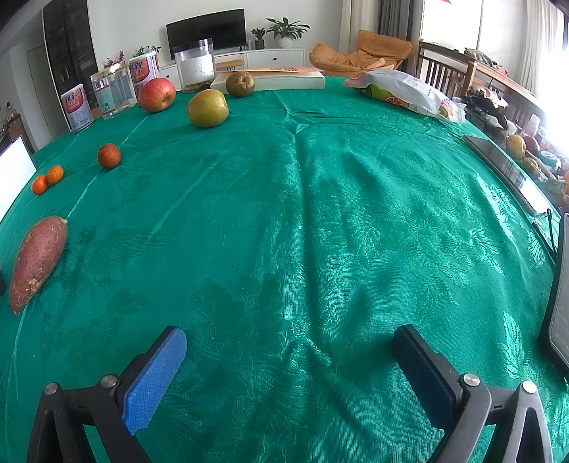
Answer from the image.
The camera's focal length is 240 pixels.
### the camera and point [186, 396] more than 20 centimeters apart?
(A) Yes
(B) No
(B) No

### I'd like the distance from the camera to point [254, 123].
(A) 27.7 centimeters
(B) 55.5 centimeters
(A) 27.7 centimeters

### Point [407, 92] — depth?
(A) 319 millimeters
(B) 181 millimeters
(A) 319 millimeters

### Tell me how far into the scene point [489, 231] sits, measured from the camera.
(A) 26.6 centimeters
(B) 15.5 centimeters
(B) 15.5 centimeters

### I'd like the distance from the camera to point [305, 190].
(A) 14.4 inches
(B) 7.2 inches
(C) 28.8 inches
(B) 7.2 inches

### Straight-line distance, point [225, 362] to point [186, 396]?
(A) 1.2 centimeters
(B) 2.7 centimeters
(B) 2.7 centimeters

